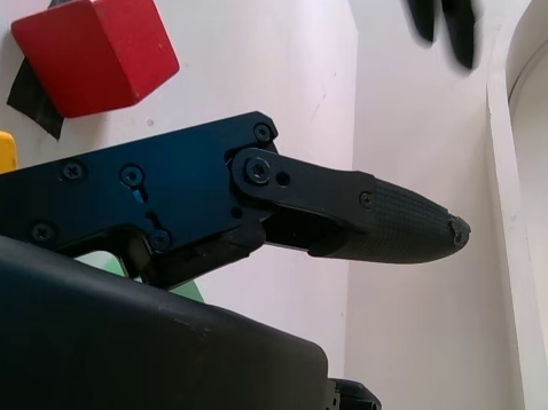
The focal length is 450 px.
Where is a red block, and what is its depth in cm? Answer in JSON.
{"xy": [95, 47], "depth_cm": 19.5}
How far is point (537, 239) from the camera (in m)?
0.758
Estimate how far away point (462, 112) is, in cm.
84.8
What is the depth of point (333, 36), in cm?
74.7
